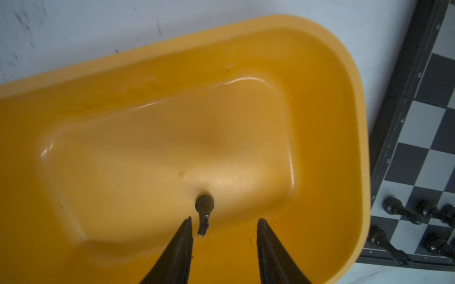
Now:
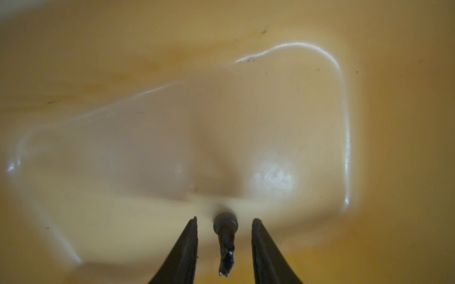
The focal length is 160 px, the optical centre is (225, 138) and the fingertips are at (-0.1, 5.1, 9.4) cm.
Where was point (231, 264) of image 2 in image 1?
[207, 226]
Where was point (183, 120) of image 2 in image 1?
[175, 124]
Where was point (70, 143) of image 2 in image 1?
[91, 138]
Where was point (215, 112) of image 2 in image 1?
[198, 119]
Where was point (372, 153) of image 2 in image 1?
[303, 149]
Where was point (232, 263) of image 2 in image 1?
[207, 226]
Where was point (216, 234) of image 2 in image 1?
[197, 212]
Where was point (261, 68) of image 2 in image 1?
[229, 91]
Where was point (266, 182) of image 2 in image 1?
[235, 172]
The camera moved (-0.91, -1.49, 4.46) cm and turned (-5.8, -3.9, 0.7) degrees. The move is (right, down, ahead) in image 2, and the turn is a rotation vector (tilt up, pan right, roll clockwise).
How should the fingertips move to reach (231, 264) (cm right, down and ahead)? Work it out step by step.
Match in image 1: (207, 226)
Lens distortion: small
Corrected for the turn = (207, 226) rotated by (5.8, 3.9, -0.7) degrees = (219, 206)
Disparity in y = 206 − 264 = -58 px
Pixels from centre = 206 − 138 = 68 px
Depth = (focal length × move down − pixels from centre × move ahead) ÷ disparity = (160 × (-1.49) − 68 × 4.46) ÷ (-58) = (-238.4 − 303.28) ÷ (-58) = -541.68 ÷ (-58) = 9.3 cm
Right of the camera ≈ 0.4 cm
Down from the camera ≈ 6.9 cm
From the fingertips = (right, down, depth) − fingertips = (0.4, 6.9, 9.3) − (-0.1, 5.1, 9.4) = (0.5, 1.8, -0.1) cm
Between the fingers? maybe
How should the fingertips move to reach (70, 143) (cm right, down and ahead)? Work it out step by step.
Match in image 1: (91, 138)
Lens distortion: small
Corrected for the turn = (91, 138) rotated by (5.8, 3.9, -0.7) degrees = (108, 124)
Disparity in x = 108 − 70 = 38 px
Pixels from centre = 108 − 225 = -117 px
Depth = (focal length × move right − pixels from centre × move ahead) ÷ disparity = (160 × (-0.91) − (-117) × 4.46) ÷ 38 = (-145.6 − (-521.82)) ÷ 38 = 376.22 ÷ 38 = 9.9 cm
Right of the camera = (x − centre x) × depth ÷ focal length = (70 − 225) × 9.9 ÷ 160 = -9.6 cm
Down from the camera = (y − centre y) × depth ÷ focal length = (143 − 138) × 9.9 ÷ 160 = 0.3 cm
From the fingertips = (right, down, depth) − fingertips = (-9.6, 0.3, 9.9) − (-0.1, 5.1, 9.4) = (-9.5, -4.8, 0.5) cm
Between the fingers? no
